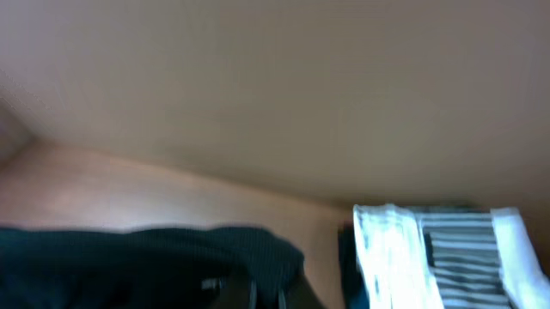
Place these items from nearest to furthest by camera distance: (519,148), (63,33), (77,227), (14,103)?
(519,148) → (63,33) → (77,227) → (14,103)

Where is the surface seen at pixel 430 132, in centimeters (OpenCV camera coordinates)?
(21.5, -2.9, 37.6)

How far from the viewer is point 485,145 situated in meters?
0.363

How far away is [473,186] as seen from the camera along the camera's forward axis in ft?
1.407

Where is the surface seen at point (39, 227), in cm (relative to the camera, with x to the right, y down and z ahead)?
(-55.8, 17.6, 66.3)

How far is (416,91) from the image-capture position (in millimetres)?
336

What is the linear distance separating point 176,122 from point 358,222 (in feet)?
1.298

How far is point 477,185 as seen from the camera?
425 millimetres

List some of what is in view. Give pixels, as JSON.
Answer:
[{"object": "black garment", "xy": [129, 263]}]

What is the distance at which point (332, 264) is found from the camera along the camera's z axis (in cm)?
51.9

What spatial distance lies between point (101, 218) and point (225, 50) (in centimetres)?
52.9

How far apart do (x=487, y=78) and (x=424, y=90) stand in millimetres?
60

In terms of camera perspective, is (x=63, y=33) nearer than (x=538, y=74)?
No

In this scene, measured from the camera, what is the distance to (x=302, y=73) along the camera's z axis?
0.370 m

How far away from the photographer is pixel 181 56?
421mm

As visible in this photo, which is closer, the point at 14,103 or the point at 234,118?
the point at 234,118

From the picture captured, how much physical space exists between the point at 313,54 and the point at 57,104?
2.227ft

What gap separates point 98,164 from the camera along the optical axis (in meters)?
0.789
